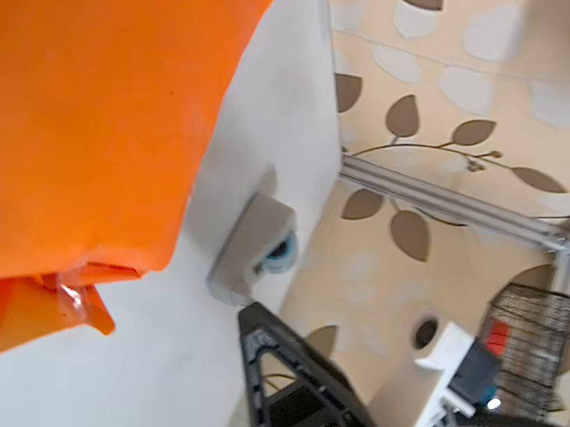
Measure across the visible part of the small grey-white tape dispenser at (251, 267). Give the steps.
True span ≈ 11.6 cm
Edges: (231, 304), (286, 206)
Span in pixels = √((286 - 231)² + (304 - 206)²) = 112 px
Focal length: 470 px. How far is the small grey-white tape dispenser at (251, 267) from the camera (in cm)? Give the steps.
Distance from the camera = focal length × true span / span in pixels = 470 × 11.6 / 112 = 48.7 cm
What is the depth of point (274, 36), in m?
0.441
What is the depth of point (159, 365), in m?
0.455
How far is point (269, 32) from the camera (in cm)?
42.7
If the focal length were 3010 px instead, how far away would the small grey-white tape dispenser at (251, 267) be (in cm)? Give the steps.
Distance from the camera = focal length × true span / span in pixels = 3010 × 11.6 / 112 = 311.8 cm
